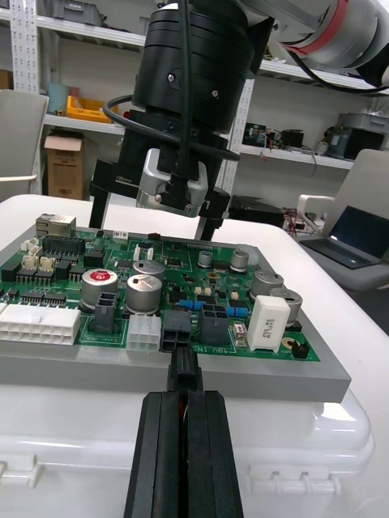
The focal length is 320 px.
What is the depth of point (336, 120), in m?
2.96
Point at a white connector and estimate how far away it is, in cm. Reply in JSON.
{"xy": [14, 322], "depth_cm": 13.2}
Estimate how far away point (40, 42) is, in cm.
217.2
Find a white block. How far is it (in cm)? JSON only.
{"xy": [267, 322], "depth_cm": 14.8}
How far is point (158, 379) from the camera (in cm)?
13.8
